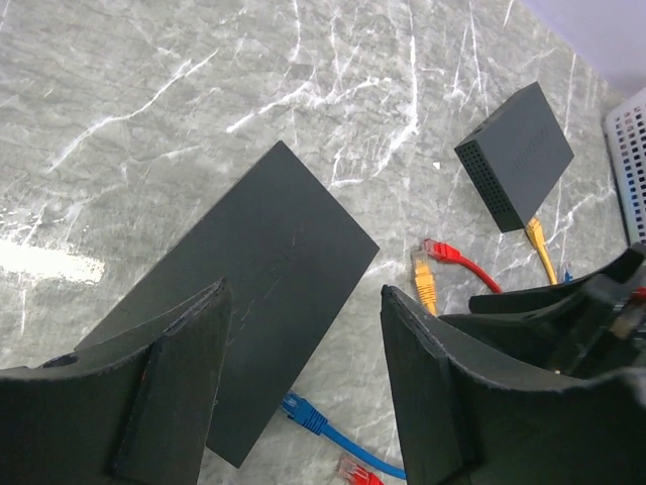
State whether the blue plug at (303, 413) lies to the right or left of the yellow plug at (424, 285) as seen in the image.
Left
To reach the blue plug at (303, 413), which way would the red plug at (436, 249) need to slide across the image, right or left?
Left
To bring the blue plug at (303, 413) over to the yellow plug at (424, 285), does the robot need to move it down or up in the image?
Up
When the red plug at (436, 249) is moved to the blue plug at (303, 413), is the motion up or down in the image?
Down
